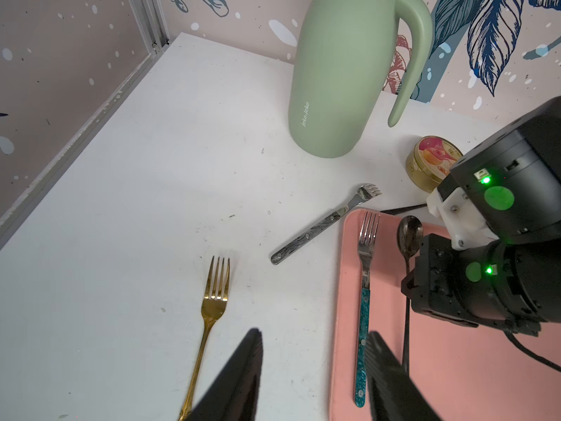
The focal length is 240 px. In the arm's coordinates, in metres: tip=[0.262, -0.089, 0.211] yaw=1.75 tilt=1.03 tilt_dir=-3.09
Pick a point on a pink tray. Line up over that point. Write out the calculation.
Pink tray: pixel (475, 378)
Going straight down, the gripper lands at: (277, 351)
Offset right in the image ≈ 0.243 m
Offset up in the image ≈ -0.027 m
Image right, in the arm's axes = (cos(yaw), sin(yaw)) = (cos(1.75), sin(1.75)) = (-0.178, 0.984)
Image up, in the arm's axes = (-sin(yaw), cos(yaw)) = (-0.984, -0.178)
Move = offset right × image right + offset up × image up = 0.243 × (-0.178, 0.984) + (-0.027) × (-0.984, -0.178) = (-0.017, 0.244) m
Goal = tip + move = (0.262, -0.089) + (-0.017, 0.244) = (0.245, 0.155) m
Length of the move = √((-0.017)² + 0.244²) = 0.245 m
Lined up to begin with (within 0.02 m)? 0.245 ≥ 0.02, so no
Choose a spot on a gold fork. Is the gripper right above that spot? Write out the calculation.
Gold fork: pixel (216, 295)
Going straight down, the gripper lands at: (277, 351)
Offset right in the image ≈ -0.076 m
Offset up in the image ≈ 0.051 m
Image right, in the arm's axes = (cos(yaw), sin(yaw)) = (cos(1.75), sin(1.75)) = (-0.178, 0.984)
Image up, in the arm's axes = (-sin(yaw), cos(yaw)) = (-0.984, -0.178)
Move = offset right × image right + offset up × image up = -0.076 × (-0.178, 0.984) + 0.051 × (-0.984, -0.178) = (-0.037, -0.084) m
Goal = tip + move = (0.262, -0.089) + (-0.037, -0.084) = (0.225, -0.173) m
Length of the move = √((-0.037)² + (-0.084)²) = 0.092 m
Lined up (within 0.02 m)? 0.092 ≥ 0.02, so no
